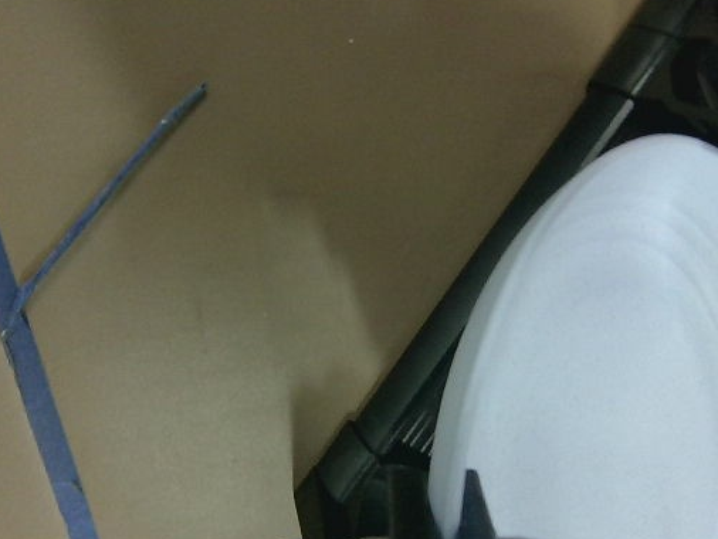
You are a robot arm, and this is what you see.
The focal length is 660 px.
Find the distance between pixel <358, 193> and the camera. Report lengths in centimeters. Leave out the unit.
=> 26.0
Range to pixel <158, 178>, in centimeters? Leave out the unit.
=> 24.1
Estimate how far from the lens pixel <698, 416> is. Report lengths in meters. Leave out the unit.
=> 0.222
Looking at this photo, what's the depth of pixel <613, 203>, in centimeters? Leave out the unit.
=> 18.3
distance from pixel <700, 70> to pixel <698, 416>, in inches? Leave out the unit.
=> 5.4
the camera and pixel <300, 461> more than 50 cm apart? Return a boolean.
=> false
